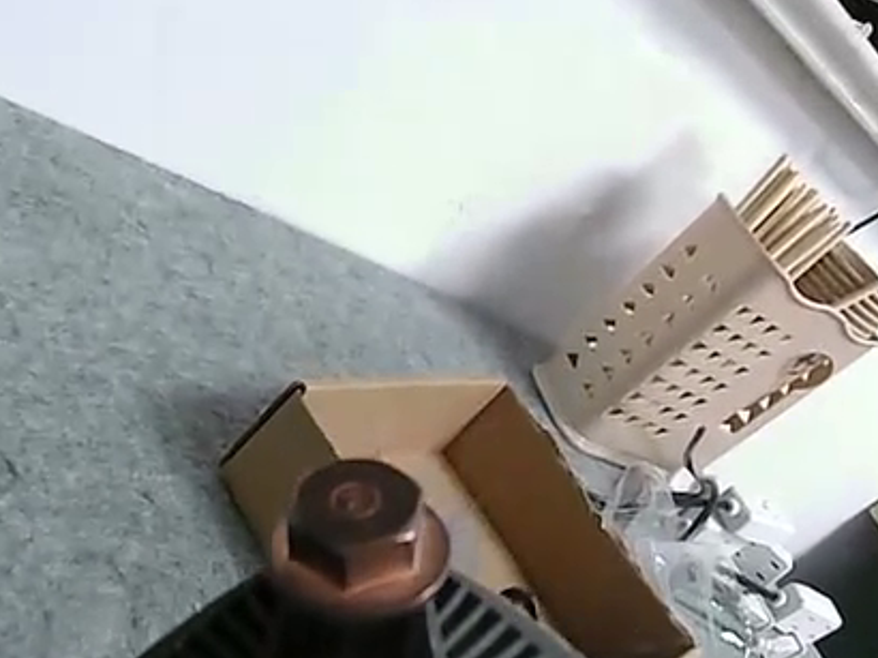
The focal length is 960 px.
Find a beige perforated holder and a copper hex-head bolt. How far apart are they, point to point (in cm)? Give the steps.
Beige perforated holder: pixel (722, 335), depth ≈ 54.2 cm
Copper hex-head bolt: pixel (360, 549), depth ≈ 11.2 cm
Gap in the image plane ≈ 20.1 cm
Depth gap = 54.2 - 11.2 = 43.0 cm
Distance = √(gap in the image plane² + depth gap²) = √(20.1² + 43.0²) = 47.5 cm
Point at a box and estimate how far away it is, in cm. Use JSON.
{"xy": [508, 498], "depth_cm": 45.0}
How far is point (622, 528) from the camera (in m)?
0.51
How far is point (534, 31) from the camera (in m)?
0.49
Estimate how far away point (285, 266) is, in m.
0.51
